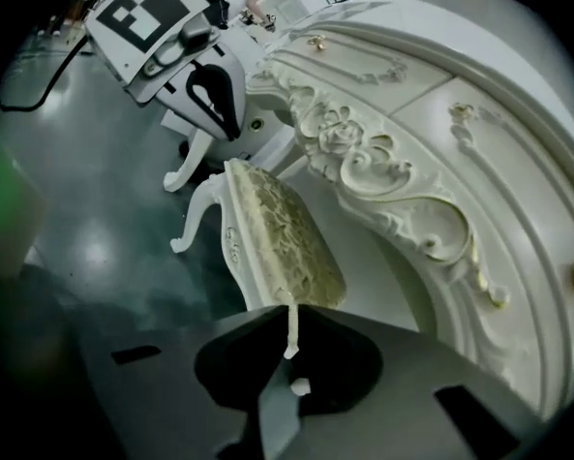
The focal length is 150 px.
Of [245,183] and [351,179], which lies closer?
[351,179]

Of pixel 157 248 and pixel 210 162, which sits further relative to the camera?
pixel 210 162

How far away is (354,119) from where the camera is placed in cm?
10.8

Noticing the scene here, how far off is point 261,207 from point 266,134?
64.9 centimetres

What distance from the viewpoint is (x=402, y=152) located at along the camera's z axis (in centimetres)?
8.4

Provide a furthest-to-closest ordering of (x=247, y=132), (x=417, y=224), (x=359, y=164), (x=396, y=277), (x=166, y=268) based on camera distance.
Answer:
(x=247, y=132)
(x=166, y=268)
(x=396, y=277)
(x=359, y=164)
(x=417, y=224)

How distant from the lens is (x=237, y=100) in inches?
5.33

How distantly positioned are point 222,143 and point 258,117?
0.209m

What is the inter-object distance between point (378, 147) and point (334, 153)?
1.45 inches

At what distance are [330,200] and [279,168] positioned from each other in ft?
1.003

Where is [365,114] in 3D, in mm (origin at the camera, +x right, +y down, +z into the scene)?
(73, -110, 106)

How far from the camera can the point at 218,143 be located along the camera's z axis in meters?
0.588

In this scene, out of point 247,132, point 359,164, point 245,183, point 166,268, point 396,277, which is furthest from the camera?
point 247,132

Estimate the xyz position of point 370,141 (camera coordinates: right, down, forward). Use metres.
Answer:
(0.067, -0.072, 0.097)

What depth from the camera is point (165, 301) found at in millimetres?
373

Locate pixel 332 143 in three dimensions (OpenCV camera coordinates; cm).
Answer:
(3.9, -7.5, 11.2)

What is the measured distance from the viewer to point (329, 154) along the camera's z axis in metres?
0.116

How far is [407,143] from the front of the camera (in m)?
0.083

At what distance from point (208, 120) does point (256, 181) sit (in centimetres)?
13.5

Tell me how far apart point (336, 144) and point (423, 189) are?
0.076 m

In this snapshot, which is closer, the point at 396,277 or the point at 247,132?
the point at 396,277

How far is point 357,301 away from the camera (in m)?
0.433

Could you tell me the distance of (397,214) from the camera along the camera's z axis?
81 millimetres
